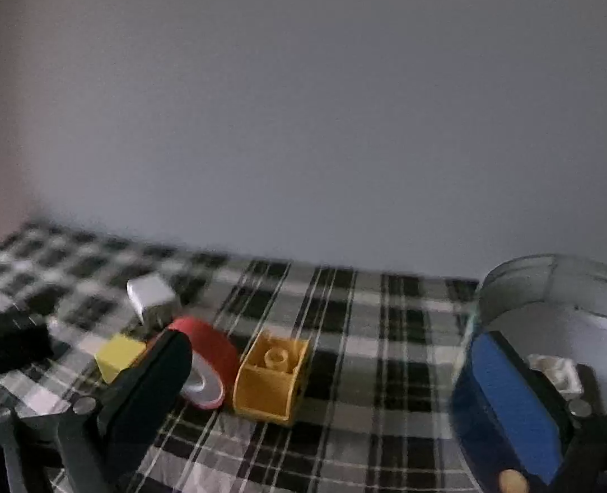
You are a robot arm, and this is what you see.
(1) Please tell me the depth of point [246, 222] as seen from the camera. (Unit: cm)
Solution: 34.7
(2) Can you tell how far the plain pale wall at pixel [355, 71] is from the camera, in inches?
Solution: 10.5
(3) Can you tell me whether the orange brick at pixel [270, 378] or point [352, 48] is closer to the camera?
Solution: orange brick at pixel [270, 378]
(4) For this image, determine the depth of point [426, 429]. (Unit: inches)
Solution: 6.7
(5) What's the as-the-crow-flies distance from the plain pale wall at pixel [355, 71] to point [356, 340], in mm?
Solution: 221
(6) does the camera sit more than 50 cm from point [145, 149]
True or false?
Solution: false
